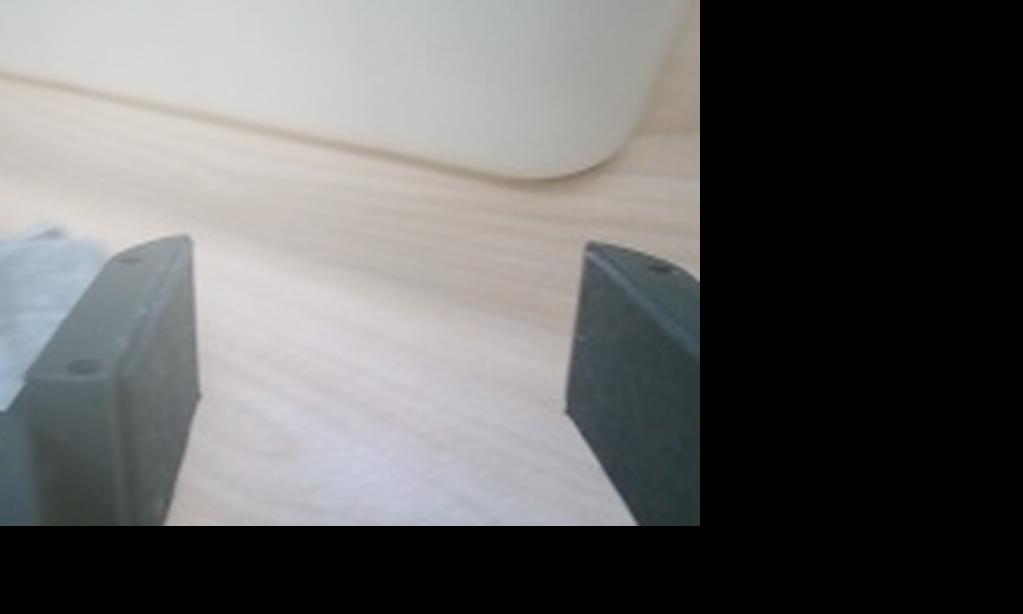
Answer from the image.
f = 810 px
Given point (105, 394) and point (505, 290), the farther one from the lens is point (505, 290).
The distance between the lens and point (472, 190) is 200 millimetres.
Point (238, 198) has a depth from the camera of 209 millimetres.
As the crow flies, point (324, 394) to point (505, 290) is 46 millimetres.
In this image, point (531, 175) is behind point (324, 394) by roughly 32 millimetres.
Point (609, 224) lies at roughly 186 millimetres from the camera.
